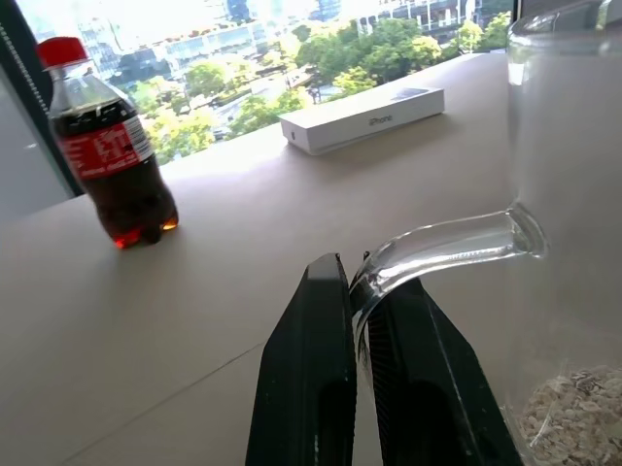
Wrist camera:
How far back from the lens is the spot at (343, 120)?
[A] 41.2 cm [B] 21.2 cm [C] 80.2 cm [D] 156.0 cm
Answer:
A
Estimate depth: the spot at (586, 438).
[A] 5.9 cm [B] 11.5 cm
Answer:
B
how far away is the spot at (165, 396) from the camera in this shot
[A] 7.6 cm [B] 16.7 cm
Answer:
B
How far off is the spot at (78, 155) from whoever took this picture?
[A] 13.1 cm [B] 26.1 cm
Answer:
B
